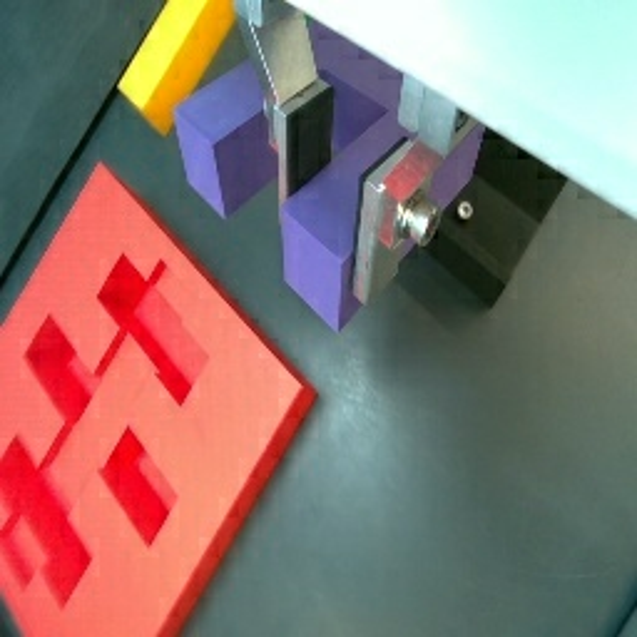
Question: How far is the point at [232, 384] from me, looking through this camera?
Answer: approx. 10.6 in

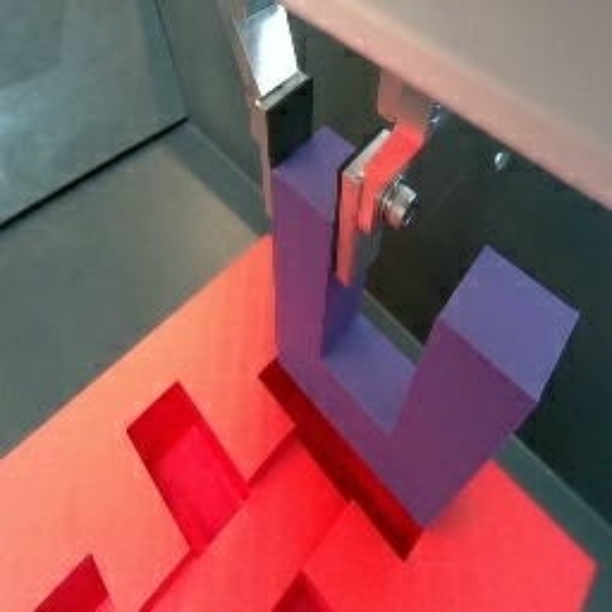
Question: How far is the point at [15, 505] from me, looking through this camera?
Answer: approx. 7.1 in

